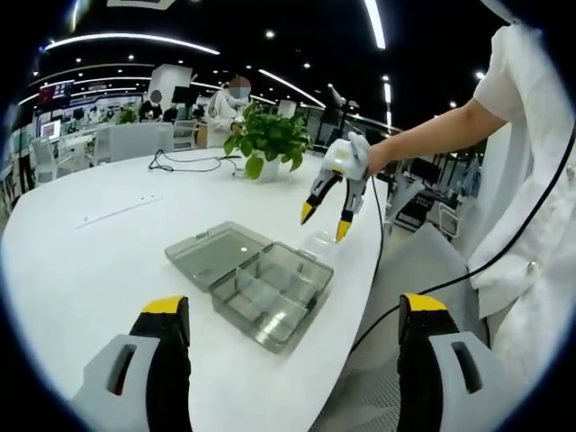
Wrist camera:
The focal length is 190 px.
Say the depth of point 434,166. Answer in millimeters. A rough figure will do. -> 2507 mm
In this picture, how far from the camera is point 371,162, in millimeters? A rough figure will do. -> 341 mm
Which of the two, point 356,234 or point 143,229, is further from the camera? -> point 356,234
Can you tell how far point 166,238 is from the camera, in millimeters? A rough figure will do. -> 320 mm
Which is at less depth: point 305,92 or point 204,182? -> point 204,182
